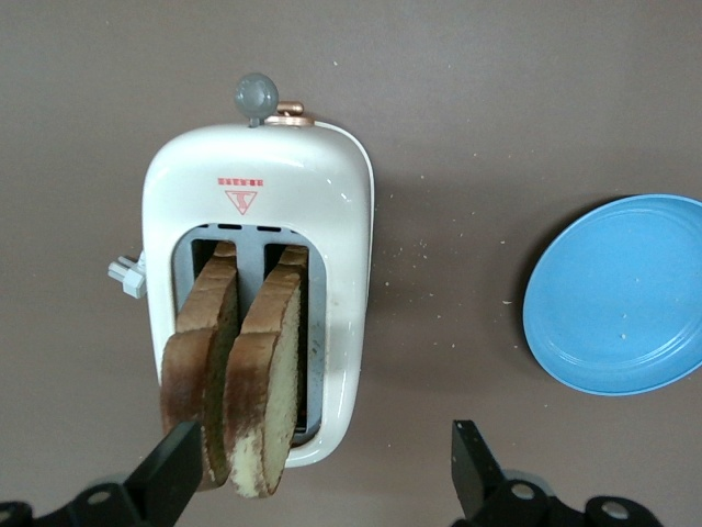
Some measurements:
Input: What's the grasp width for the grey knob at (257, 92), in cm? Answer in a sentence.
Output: To grasp the grey knob at (257, 92), the gripper must open about 2.3 cm.
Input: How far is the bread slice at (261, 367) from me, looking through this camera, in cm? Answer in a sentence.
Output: From the viewpoint of this photo, the bread slice at (261, 367) is 18.6 cm away.
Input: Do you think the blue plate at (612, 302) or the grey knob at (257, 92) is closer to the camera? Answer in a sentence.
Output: When the blue plate at (612, 302) and the grey knob at (257, 92) are compared by distance to the camera, the closer is the grey knob.
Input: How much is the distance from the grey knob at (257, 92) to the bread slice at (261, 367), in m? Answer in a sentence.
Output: Taking depth into account, the grey knob at (257, 92) and the bread slice at (261, 367) are 0.141 m apart.
